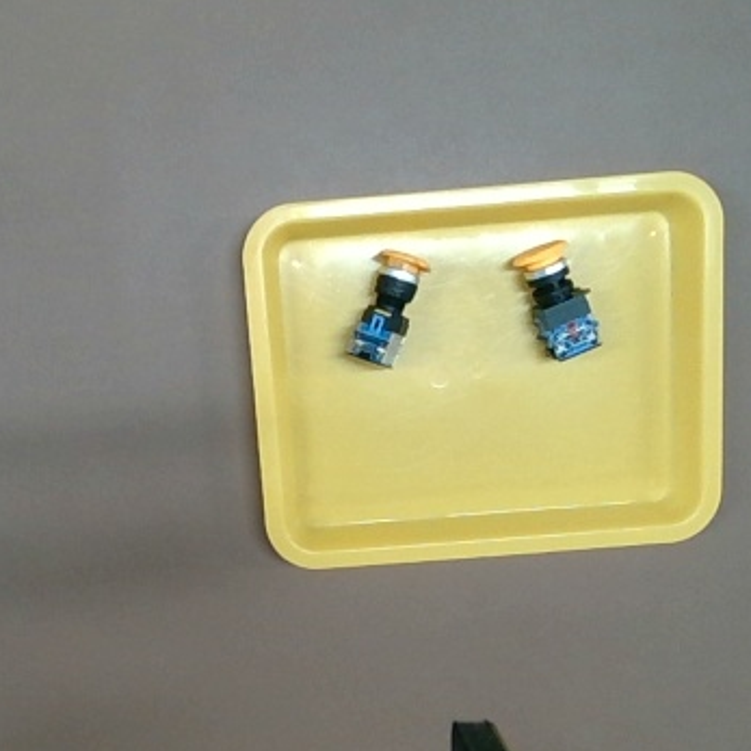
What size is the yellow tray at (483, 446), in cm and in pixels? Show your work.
Physical span: about 33.1 cm
Edges: (256, 391), (722, 352)
Apparent span = sqrt((722 - 256)^2 + (391 - 352)^2) = 468 px
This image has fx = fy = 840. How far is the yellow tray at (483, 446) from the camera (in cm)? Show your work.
Depth = focal length * physical span / apparent span = 840 * 33.1 / 468 = 59.4 cm
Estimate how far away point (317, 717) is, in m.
0.665
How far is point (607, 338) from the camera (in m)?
0.611
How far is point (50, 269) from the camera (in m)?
0.612
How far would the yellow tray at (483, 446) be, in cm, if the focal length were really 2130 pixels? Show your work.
Depth = focal length * physical span / apparent span = 2130 * 33.1 / 468 = 150.6 cm
